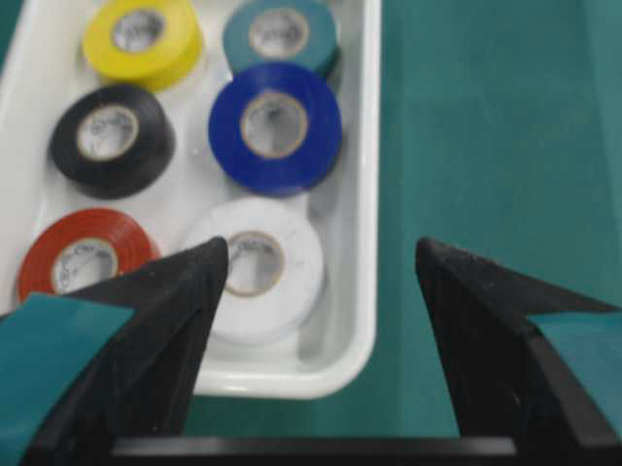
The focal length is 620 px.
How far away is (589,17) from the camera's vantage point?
0.36 m

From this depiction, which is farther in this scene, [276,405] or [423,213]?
[423,213]

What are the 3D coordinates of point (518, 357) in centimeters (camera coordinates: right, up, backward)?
(3.1, -1.8, -8.8)

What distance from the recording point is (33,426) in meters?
0.07

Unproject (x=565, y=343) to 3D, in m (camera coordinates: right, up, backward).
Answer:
(0.036, -0.015, -0.083)

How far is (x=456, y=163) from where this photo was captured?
12.88 inches

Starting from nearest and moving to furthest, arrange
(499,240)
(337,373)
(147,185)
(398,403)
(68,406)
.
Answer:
(68,406)
(337,373)
(398,403)
(499,240)
(147,185)

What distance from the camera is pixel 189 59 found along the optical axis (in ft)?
1.20

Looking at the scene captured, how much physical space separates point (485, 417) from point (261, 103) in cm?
23.9

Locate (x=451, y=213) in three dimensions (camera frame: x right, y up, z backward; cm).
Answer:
(7.7, 0.9, -31.5)

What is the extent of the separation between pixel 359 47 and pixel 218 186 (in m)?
0.11

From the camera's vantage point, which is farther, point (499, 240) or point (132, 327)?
point (499, 240)

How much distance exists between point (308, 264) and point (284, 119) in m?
0.08

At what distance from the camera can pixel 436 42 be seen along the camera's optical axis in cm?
36.3

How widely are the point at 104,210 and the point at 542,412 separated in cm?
27.4

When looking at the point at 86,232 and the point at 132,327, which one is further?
the point at 86,232

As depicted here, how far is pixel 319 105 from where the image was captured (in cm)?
32.0

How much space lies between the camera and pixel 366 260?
10.66 inches

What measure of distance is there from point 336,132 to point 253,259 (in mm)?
77

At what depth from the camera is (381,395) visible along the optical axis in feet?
0.92

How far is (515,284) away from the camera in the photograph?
0.354ft

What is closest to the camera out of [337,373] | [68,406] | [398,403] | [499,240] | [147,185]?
[68,406]

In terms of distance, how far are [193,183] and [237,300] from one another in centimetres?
8.2
